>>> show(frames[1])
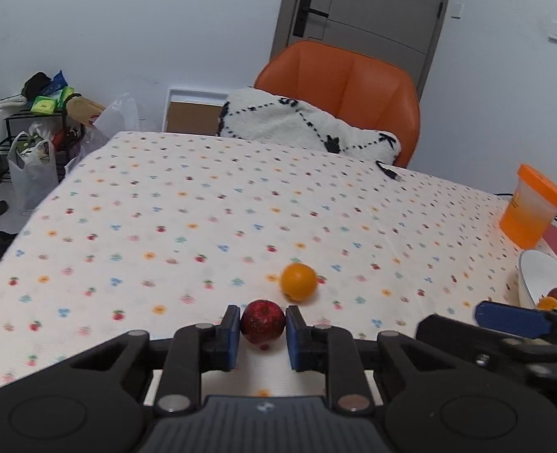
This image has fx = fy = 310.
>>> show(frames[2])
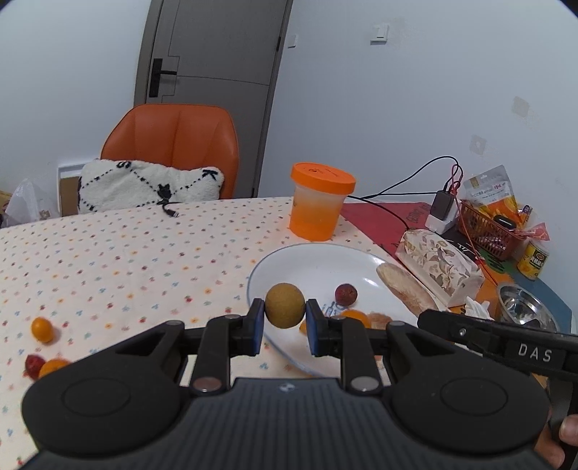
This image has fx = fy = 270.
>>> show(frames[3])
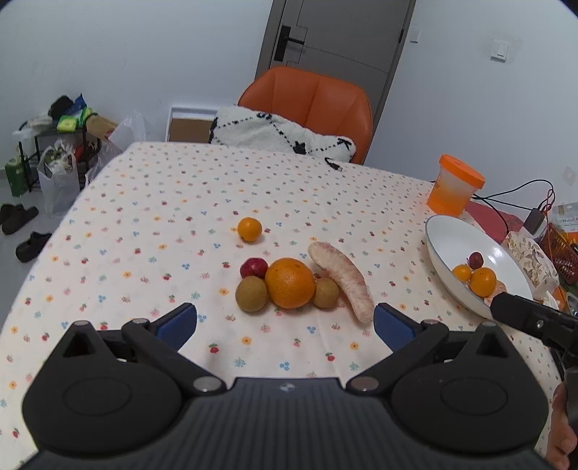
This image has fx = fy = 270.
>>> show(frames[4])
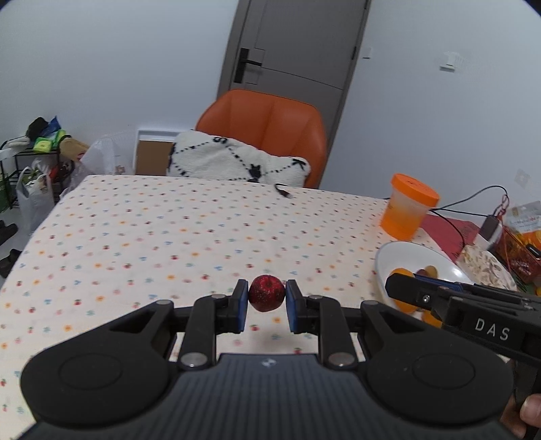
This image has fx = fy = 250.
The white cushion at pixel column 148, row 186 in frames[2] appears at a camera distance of seventy-one centimetres.
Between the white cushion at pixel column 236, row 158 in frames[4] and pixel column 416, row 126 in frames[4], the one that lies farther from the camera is pixel column 416, row 126 in frames[4].
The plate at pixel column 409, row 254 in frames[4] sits thirty-five centimetres from the camera.
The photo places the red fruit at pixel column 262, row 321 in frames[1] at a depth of fourteen centimetres.
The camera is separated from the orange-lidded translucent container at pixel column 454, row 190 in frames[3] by forty-three centimetres.
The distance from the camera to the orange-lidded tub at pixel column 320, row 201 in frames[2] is forty centimetres.
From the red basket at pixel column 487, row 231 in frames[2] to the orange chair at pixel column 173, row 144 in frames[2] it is one hundred centimetres.
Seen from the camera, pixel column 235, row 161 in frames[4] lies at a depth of eighty centimetres.
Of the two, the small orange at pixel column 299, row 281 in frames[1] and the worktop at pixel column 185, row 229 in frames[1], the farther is the worktop.
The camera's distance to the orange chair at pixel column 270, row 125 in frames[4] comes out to ninety centimetres.
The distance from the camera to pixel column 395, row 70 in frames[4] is one hundred twelve centimetres.
